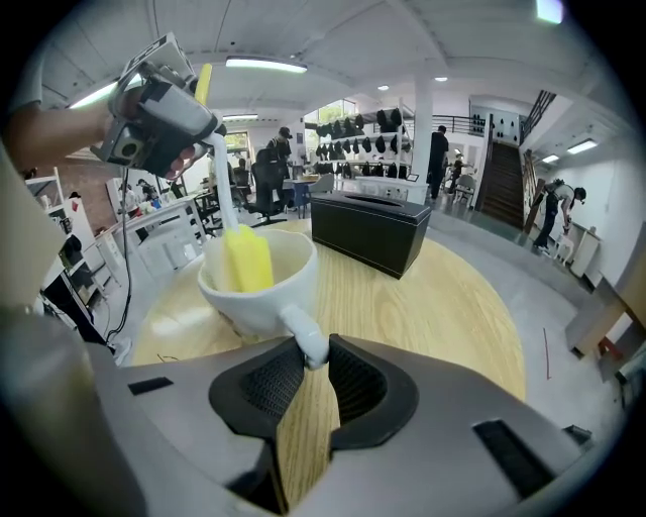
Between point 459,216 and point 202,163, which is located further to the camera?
point 202,163

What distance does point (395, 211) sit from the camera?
0.198 m

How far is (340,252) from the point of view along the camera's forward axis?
0.302 m

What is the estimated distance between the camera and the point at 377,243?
9.03 inches

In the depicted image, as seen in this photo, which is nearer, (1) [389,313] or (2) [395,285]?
(1) [389,313]

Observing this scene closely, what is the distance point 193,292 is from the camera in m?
0.215

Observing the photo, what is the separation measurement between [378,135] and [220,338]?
9.499ft

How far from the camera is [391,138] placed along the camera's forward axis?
184.7 cm

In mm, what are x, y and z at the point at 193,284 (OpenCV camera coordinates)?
(-233, 45, 232)

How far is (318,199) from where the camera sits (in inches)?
11.01

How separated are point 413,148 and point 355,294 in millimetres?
2971

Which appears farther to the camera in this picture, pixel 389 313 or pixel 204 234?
pixel 204 234

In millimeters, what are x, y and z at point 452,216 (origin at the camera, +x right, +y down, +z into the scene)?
(2242, -729, 2067)

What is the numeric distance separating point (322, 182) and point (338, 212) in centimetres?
226.2

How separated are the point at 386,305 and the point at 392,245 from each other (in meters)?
0.087

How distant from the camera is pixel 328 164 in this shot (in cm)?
306.4

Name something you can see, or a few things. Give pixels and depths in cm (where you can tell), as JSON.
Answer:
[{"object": "cup", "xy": [252, 304]}, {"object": "table", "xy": [444, 304], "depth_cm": 17.7}]

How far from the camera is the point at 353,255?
0.918 feet
